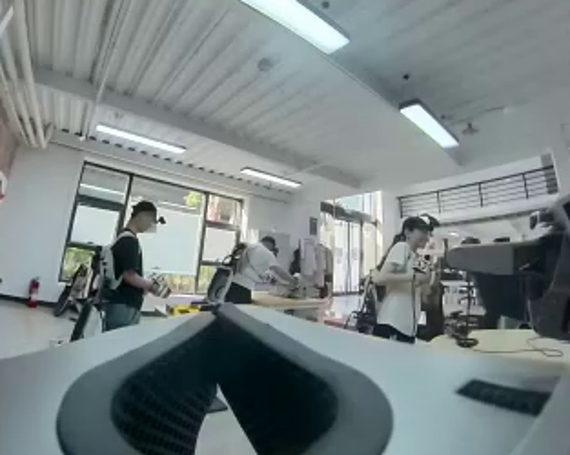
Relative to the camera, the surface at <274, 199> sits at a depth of 575 cm.
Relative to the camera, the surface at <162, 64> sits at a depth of 203 cm.
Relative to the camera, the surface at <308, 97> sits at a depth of 270 cm.
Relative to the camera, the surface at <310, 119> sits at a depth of 315 cm.
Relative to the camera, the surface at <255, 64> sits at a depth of 216 cm.
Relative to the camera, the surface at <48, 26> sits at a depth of 131 cm.
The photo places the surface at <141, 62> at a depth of 198 cm.
